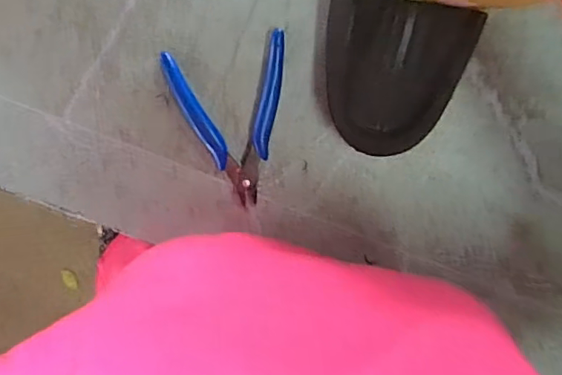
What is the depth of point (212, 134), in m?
0.374
